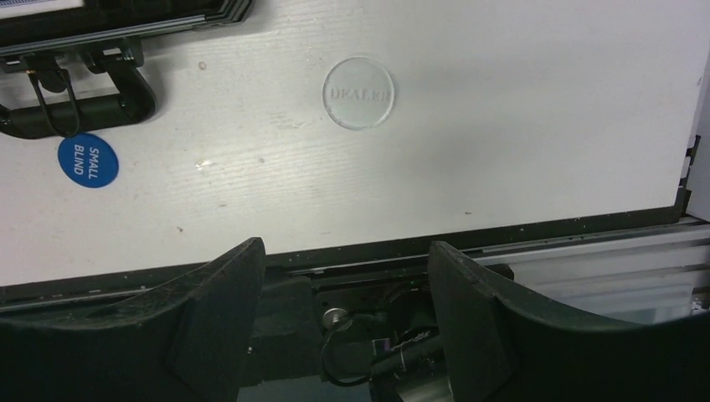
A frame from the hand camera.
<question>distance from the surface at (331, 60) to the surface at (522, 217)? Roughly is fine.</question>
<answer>0.22 metres</answer>
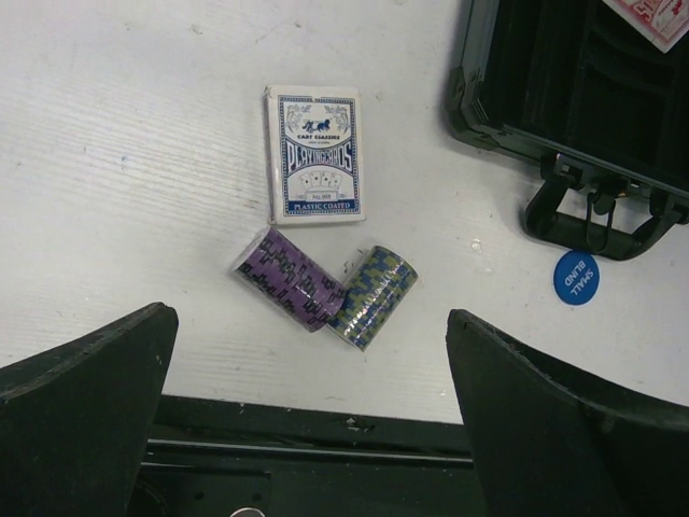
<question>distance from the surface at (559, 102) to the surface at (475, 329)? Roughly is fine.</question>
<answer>0.33 metres</answer>
